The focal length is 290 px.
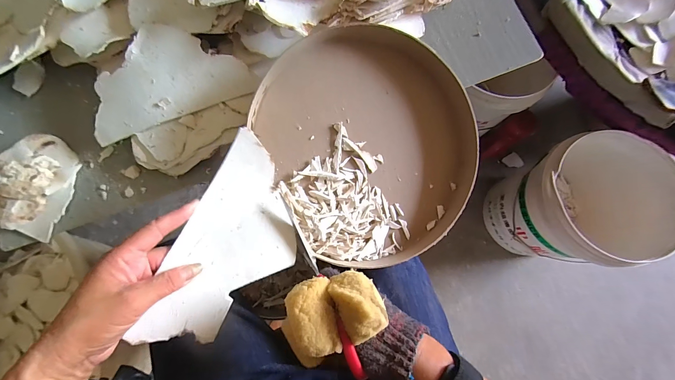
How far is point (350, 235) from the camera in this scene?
391 mm

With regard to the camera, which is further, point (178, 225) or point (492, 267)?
point (492, 267)

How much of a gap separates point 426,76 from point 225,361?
46.6 cm

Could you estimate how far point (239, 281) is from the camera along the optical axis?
0.943ft

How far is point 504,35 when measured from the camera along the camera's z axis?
46.4 cm

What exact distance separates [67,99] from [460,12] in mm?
610

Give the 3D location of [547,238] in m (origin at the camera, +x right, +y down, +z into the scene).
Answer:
(0.481, 0.112, 0.673)

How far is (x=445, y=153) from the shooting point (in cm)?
42.6

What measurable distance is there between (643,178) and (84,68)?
1.15 metres

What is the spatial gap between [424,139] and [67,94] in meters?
0.52

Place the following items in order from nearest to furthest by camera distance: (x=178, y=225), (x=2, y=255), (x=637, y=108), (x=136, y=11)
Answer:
(x=178, y=225)
(x=136, y=11)
(x=637, y=108)
(x=2, y=255)

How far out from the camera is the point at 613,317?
84.8 centimetres

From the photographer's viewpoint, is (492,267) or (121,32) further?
(492,267)

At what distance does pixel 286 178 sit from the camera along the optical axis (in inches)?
15.32

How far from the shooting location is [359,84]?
1.323 feet

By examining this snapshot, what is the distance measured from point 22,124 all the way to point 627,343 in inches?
55.62

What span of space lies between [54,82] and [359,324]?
541 mm

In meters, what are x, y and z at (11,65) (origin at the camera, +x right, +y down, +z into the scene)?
(-0.413, -0.158, 0.373)

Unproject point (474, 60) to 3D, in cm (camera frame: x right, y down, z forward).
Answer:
(21.5, -20.3, 46.0)

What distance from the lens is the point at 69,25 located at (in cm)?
37.2

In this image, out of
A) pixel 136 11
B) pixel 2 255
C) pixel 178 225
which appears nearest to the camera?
pixel 178 225

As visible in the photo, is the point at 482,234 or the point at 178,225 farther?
the point at 482,234

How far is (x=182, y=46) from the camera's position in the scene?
373 millimetres
